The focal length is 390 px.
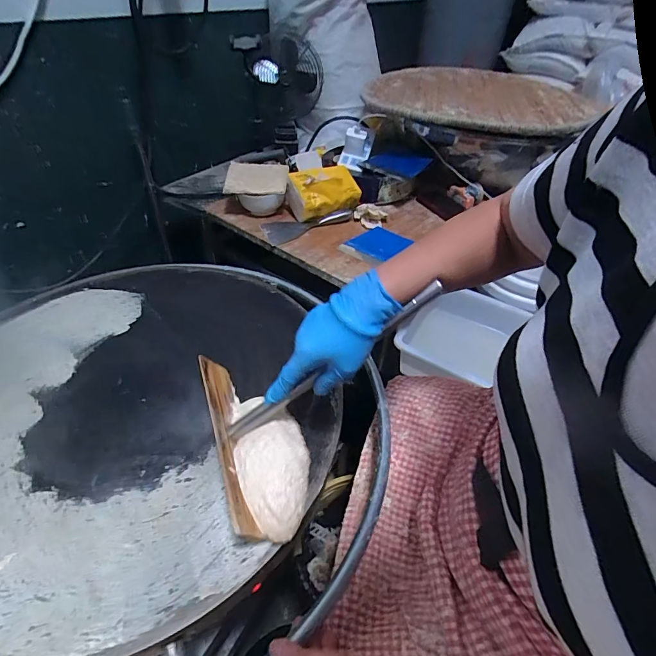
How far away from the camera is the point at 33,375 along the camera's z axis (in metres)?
0.540

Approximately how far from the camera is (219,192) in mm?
1050

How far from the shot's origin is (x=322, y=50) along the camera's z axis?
3.488 feet

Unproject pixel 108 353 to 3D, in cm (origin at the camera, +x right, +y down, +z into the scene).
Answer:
(-32.7, 3.9, 57.6)

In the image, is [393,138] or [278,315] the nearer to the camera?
[278,315]

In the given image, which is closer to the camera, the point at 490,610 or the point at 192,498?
the point at 490,610

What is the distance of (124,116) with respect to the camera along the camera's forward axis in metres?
1.085

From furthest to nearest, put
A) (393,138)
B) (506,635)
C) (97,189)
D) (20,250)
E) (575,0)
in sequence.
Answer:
(575,0)
(393,138)
(97,189)
(20,250)
(506,635)

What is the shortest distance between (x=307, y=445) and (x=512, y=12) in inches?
79.12

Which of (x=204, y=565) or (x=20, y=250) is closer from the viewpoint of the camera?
(x=204, y=565)

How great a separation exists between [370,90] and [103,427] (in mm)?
1023

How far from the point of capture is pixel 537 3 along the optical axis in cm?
150.0

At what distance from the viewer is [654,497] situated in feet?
0.625

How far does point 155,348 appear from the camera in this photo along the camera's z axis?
0.591 meters

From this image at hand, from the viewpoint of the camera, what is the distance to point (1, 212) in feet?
2.834

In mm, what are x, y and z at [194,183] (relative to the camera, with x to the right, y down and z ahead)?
(-379, -412, 1099)

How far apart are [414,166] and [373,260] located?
30.0cm

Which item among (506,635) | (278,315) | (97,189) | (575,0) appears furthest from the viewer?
(575,0)

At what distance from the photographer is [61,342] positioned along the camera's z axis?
0.595 metres

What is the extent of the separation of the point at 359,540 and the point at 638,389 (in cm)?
34.1

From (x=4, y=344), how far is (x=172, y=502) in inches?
15.11

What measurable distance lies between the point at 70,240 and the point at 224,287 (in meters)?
0.595

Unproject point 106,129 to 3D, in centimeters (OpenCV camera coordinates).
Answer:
(-60.0, -53.6, 104.7)
